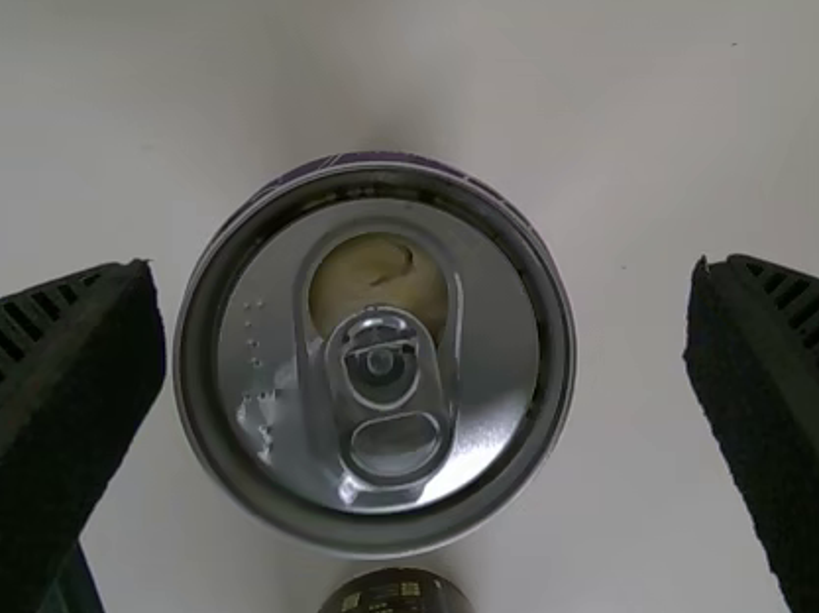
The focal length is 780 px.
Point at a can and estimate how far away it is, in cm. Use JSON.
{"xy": [376, 334], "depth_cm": 10.4}
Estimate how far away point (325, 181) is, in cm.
10.3
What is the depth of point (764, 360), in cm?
8.9
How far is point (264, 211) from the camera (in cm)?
10.3
